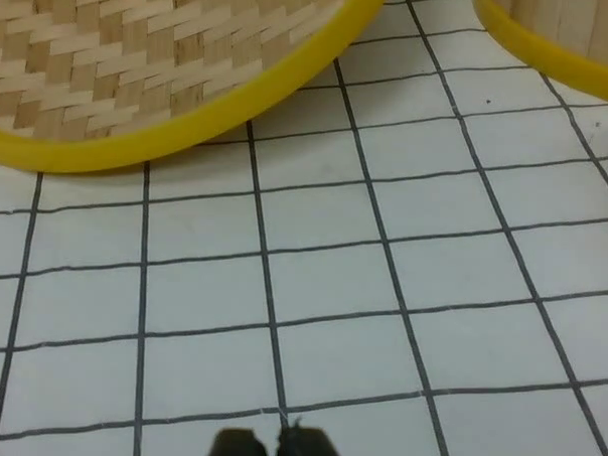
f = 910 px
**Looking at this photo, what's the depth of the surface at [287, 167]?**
38.1 centimeters

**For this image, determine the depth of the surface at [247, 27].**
40.4 centimeters

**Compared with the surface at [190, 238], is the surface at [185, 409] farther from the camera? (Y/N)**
N

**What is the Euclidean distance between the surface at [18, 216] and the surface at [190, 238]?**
7.1 centimeters

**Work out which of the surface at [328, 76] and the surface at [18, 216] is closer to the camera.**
The surface at [18, 216]

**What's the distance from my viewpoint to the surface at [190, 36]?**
41.2 centimeters

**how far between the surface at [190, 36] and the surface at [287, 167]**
8.2 centimeters

